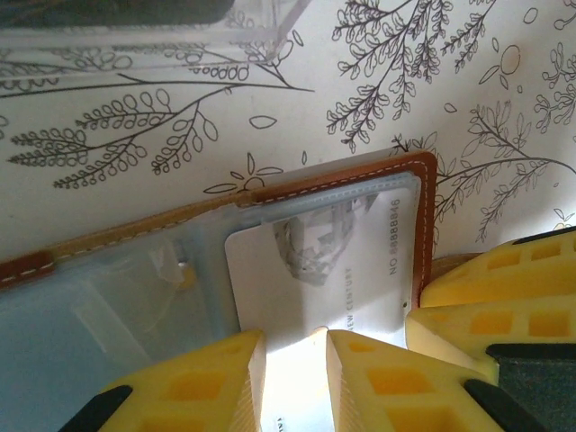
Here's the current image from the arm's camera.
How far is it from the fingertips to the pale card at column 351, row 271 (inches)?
approx. 1.0 inches

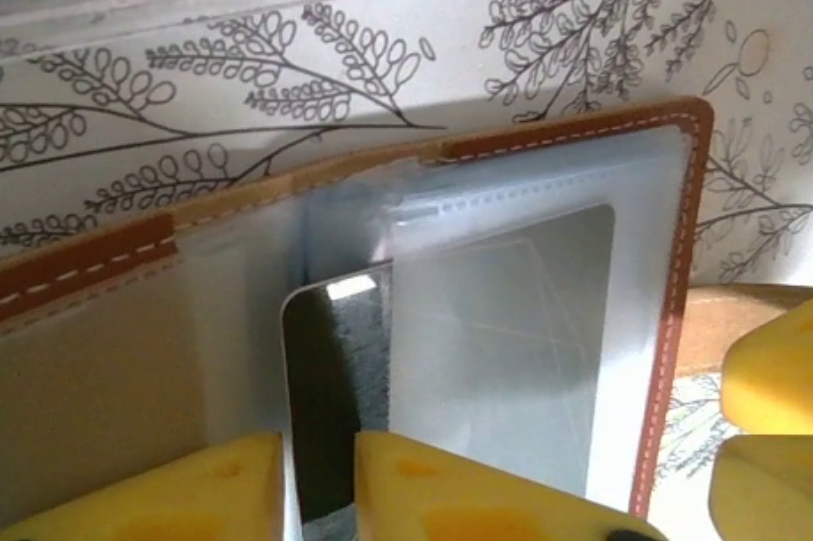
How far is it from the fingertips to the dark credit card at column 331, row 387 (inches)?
approx. 0.4 inches

